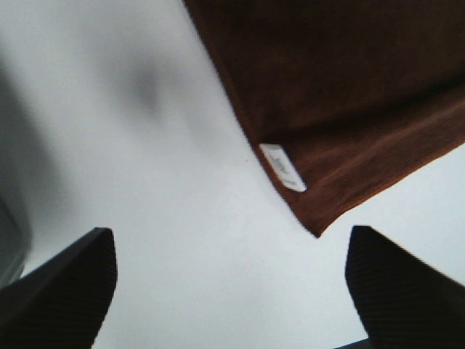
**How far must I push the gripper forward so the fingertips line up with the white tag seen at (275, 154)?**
3.6in

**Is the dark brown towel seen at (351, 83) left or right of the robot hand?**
right

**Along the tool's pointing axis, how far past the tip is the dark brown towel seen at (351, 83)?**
3.7in

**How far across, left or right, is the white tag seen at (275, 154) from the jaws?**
right 1.1in

